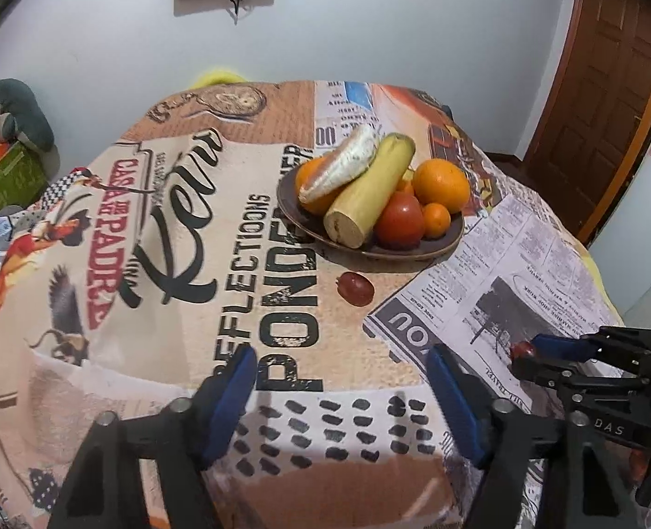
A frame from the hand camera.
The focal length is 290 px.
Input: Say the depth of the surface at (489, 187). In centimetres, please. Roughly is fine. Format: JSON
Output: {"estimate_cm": 34}
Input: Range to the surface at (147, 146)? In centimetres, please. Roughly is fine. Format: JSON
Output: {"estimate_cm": 33}
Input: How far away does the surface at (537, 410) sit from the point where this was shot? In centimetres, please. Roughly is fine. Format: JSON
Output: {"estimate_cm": 15}
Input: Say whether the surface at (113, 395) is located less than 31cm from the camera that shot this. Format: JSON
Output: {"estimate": true}
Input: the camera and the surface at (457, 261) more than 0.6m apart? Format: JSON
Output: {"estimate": false}
